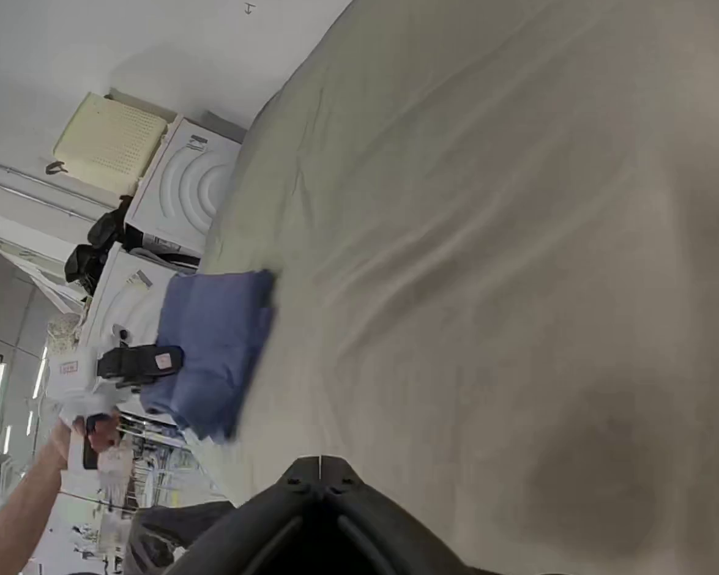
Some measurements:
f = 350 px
Operator: Next: the spot at 523,353 or the spot at 384,142, which is closer to the camera?
Robot: the spot at 523,353
Operator: What distance separates the spot at 151,227 from the camera?
Robot: approx. 1.155 m
Operator: Please determine whether the spot at 215,56 is closer to the camera than the spot at 488,381. Return a boolean.
Robot: false
Operator: If I'm looking through this camera, how far away is the spot at 502,356?
Robot: approx. 0.122 m
